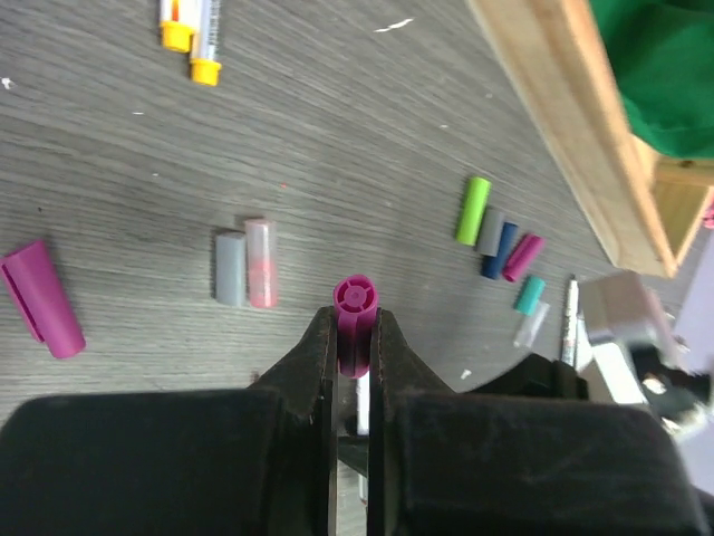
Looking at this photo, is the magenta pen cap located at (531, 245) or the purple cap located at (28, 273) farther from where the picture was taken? the magenta pen cap
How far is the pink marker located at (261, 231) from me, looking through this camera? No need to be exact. 7 inches
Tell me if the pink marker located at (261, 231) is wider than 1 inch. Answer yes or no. no
